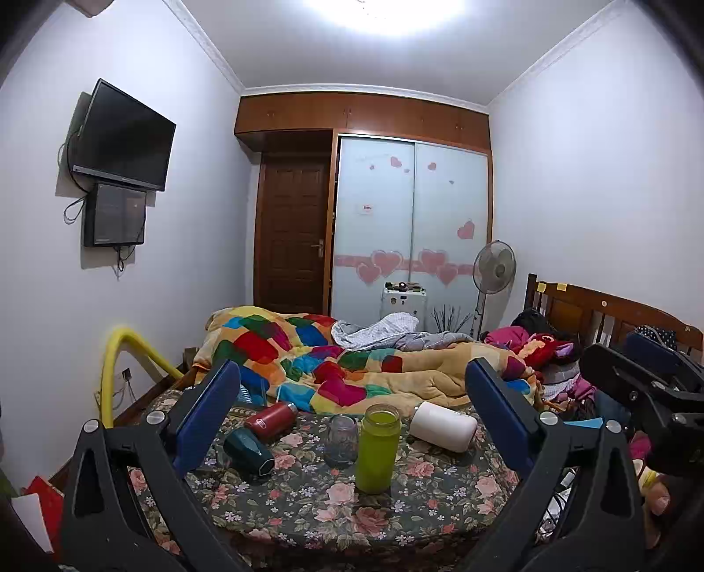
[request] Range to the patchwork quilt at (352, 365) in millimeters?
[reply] 1056 millimeters
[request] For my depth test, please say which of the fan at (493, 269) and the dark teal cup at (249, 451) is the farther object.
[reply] The fan
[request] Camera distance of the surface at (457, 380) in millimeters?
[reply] 882 millimeters
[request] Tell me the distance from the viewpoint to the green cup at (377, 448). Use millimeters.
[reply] 351 millimeters
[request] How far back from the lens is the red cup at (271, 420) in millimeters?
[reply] 506 millimeters
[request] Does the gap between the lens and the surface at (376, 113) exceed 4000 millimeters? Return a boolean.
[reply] False
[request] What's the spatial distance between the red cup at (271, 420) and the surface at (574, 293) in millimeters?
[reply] 1628 millimeters
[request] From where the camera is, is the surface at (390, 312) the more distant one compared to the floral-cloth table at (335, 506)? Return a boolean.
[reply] True
